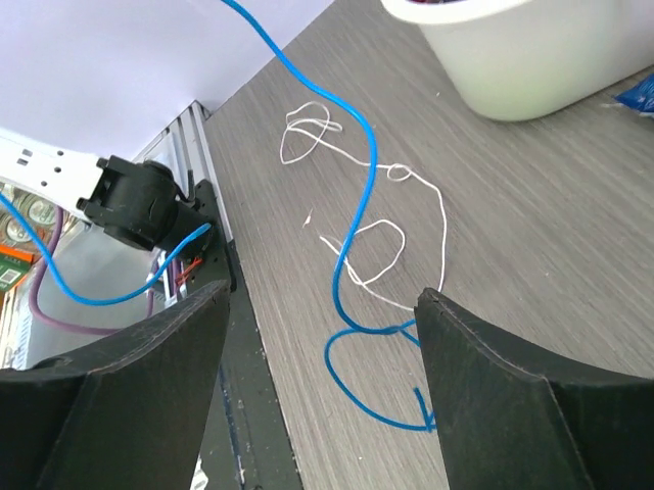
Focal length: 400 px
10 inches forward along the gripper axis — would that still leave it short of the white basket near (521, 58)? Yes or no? No
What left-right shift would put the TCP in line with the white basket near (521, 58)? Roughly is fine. 5 inches to the right
